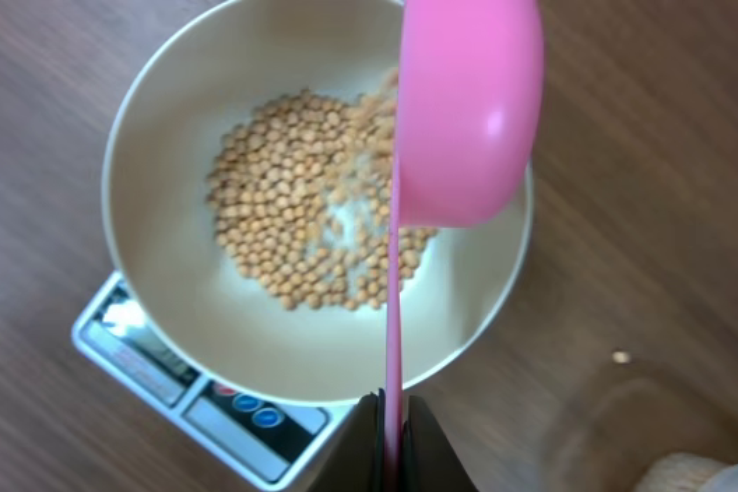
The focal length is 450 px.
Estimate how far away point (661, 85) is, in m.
0.297
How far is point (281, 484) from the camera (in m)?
0.260
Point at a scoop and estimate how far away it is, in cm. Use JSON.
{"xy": [471, 64], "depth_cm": 10.5}
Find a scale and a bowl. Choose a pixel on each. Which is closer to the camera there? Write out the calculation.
Scale: pixel (263, 435), depth ≈ 25.7 cm
Bowl: pixel (260, 49), depth ≈ 20.5 cm
Compare the depths: 20.5 < 25.7
Closer to the camera: bowl
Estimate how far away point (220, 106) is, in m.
0.216
